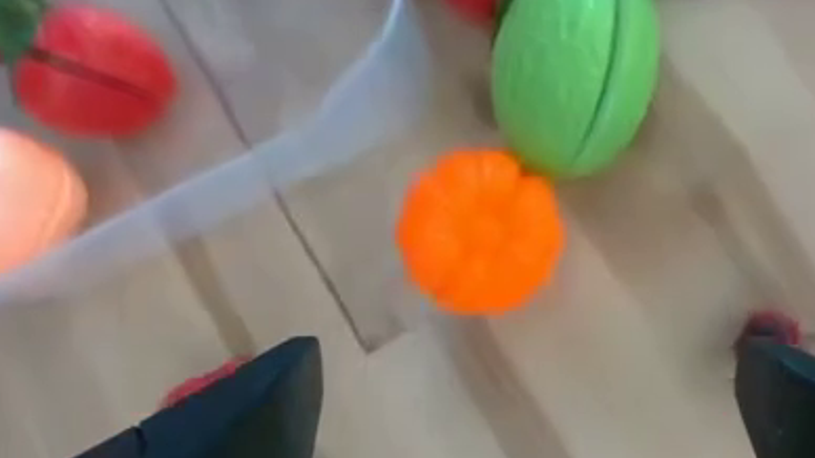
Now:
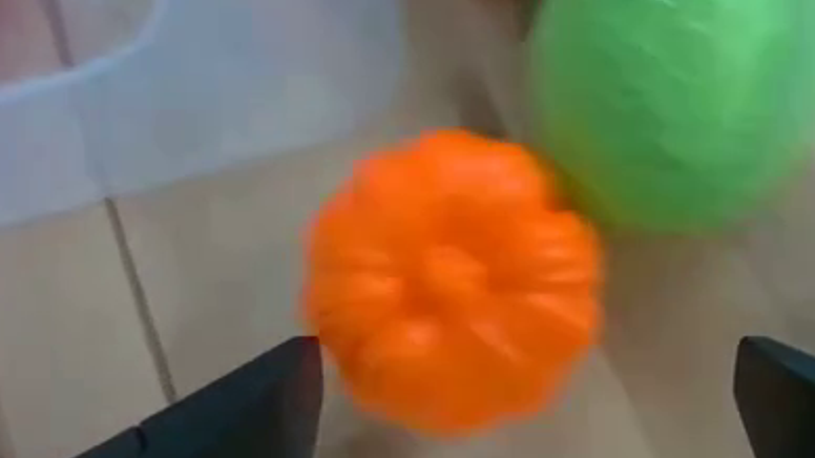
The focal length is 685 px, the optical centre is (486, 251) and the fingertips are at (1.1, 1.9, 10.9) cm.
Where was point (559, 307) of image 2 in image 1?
[543, 231]
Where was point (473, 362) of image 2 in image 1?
[505, 273]
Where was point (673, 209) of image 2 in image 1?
[588, 161]
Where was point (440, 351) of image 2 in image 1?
[485, 273]
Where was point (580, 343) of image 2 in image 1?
[558, 245]
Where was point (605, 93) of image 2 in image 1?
[542, 95]
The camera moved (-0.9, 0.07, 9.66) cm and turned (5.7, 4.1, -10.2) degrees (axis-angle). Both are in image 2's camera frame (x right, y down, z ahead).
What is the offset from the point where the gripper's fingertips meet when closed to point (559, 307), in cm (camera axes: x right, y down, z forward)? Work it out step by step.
In image 1: (543, 231)
Lens distortion: small
Without the rotation = (543, 231) rotated by (-5.7, -4.1, 10.2) degrees = (491, 305)
Shift in x = 491 - 559 = -68 px
Pixels from centre = 491 - 486 = 5 px
Depth = (focal length * move right - pixels from centre * move ahead) / shift = (685 * (-0.9) - 5 * 9.66) / (-68) = (-616.5 - 48.3) / (-68) = -664.8 / (-68) = 9.8 cm
Right of the camera = (x - centre x) * depth / focal length = (559 - 486) * 9.8 / 685 = 1.0 cm
Down from the camera = (y - centre y) * depth / focal length = (307 - 251) * 9.8 / 685 = 0.8 cm
Offset = (right, down, depth) - fingertips = (1.0, 0.8, 9.8) - (1.1, 1.9, 10.9) = (-0.1, -1.1, -1.1) cm
Between the fingers? maybe
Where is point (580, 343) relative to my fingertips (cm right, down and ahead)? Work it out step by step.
In image 1: (558, 245)
Lens distortion: small
Without the rotation = (558, 245) rotated by (-5.7, -4.1, 10.2) degrees = (503, 321)
Shift in x = 503 - 580 = -77 px
Pixels from centre = 503 - 486 = 17 px
Depth = (focal length * move right - pixels from centre * move ahead) / shift = (685 * (-0.9) - 17 * 9.66) / (-77) = (-616.5 - 164.22) / (-77) = -780.72 / (-77) = 10.1 cm
Right of the camera = (x - centre x) * depth / focal length = (580 - 486) * 10.1 / 685 = 1.4 cm
Down from the camera = (y - centre y) * depth / focal length = (343 - 251) * 10.1 / 685 = 1.4 cm
Offset = (right, down, depth) - fingertips = (1.4, 1.4, 10.1) - (1.1, 1.9, 10.9) = (0.3, -0.5, -0.8) cm
Between the fingers? yes
